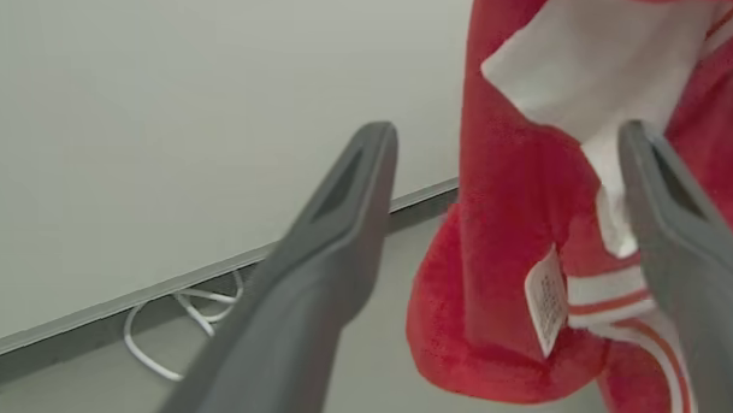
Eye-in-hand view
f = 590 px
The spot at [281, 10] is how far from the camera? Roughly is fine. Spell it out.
Sixty-one centimetres
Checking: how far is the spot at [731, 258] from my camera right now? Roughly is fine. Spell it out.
Six centimetres
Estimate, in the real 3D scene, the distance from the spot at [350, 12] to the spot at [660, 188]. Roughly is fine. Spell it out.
Sixty centimetres
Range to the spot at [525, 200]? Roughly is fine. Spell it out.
Nineteen centimetres
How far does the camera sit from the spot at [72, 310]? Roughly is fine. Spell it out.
Seventy-three centimetres
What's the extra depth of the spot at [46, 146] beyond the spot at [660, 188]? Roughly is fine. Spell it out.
Fifty-three centimetres
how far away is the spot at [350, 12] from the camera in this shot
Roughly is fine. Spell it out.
Sixty-four centimetres
